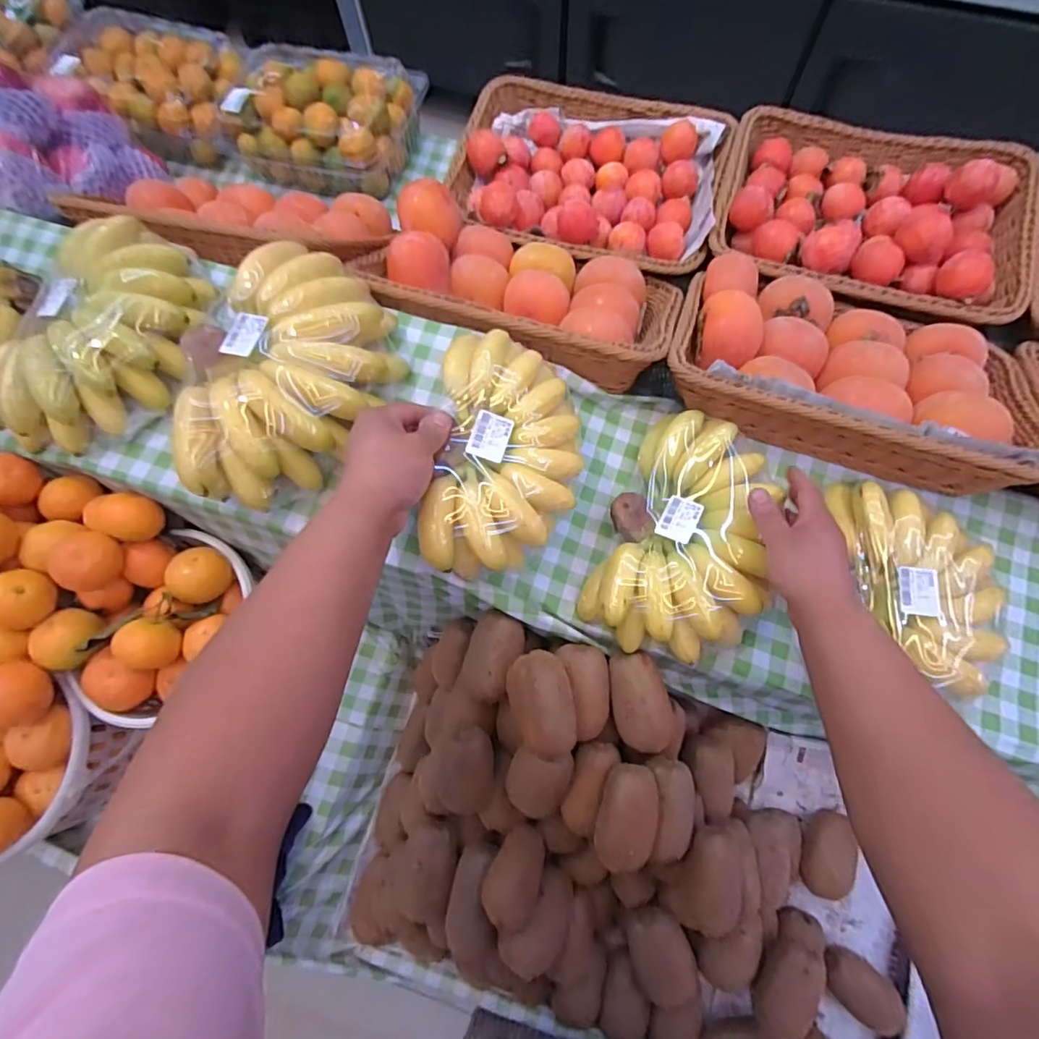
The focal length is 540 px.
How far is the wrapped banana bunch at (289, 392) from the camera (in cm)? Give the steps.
Edge pixels: (355, 276), (192, 493)
Physical size ≈ 22.4 cm
Size in pixels = sqrt((355 - 192)^2 + (493 - 276)^2) = 271 px
Distance from the camera = focal length * physical size / size in pixels = 540 * 22.4 / 271 = 44.6 cm
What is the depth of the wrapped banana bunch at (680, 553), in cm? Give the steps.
Edge pixels: (718, 419), (632, 652)
Physical size ≈ 21.5 cm
Size in pixels = sqrt((718 - 632)^2 + (652 - 419)^2) = 248 px
Distance from the camera = focal length * physical size / size in pixels = 540 * 21.5 / 248 = 46.8 cm
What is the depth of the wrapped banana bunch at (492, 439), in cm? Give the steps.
Edge pixels: (507, 332), (467, 580)
Physical size ≈ 21.0 cm
Size in pixels = sqrt((507 - 467)^2 + (580 - 332)^2) = 251 px
Distance from the camera = focal length * physical size / size in pixels = 540 * 21.0 / 251 = 45.2 cm
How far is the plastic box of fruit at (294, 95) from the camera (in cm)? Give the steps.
Edge pixels: (224, 122), (418, 122)
Physical size ≈ 25.0 cm
Size in pixels = 418 - 224 = 194 px
Distance from the camera = focal length * physical size / size in pixels = 540 * 25.0 / 194 = 69.6 cm
